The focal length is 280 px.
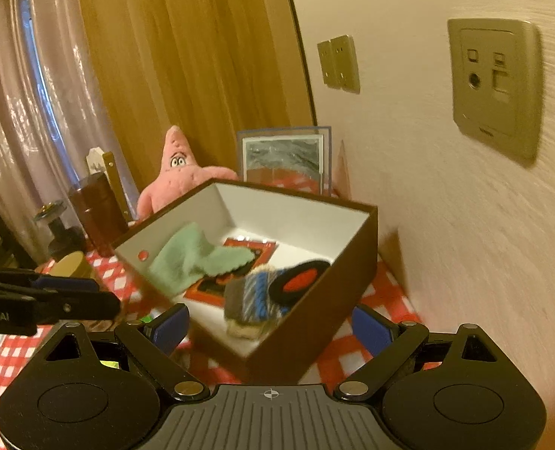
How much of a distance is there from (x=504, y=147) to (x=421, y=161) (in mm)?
124

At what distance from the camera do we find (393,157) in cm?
32.8

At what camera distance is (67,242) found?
59.9 centimetres

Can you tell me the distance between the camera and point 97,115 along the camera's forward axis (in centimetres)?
126.8

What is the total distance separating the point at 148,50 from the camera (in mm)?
528

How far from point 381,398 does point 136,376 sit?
0.208 feet

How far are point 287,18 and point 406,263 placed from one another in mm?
593

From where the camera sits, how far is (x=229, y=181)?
522mm

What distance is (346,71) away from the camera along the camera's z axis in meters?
0.376

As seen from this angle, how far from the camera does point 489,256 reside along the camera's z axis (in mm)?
178

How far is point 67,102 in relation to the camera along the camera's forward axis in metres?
1.198

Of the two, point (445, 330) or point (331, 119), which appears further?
point (331, 119)

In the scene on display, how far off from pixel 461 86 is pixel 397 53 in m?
0.107

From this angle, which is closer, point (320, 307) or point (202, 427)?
point (202, 427)

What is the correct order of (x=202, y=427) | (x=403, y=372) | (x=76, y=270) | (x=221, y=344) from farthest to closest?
(x=76, y=270)
(x=221, y=344)
(x=403, y=372)
(x=202, y=427)

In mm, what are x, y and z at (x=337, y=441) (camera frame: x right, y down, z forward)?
(12, 41, 41)

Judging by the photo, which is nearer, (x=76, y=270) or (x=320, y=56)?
(x=76, y=270)

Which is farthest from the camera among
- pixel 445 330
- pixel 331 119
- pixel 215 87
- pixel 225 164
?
pixel 225 164

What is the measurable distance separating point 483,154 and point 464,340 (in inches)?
6.12

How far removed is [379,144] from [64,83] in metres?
1.742

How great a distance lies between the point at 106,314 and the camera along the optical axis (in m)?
0.149

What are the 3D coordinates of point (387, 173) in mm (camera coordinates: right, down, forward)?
(149, -71, 357)

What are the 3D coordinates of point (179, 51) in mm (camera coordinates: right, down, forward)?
(-227, -414, 545)
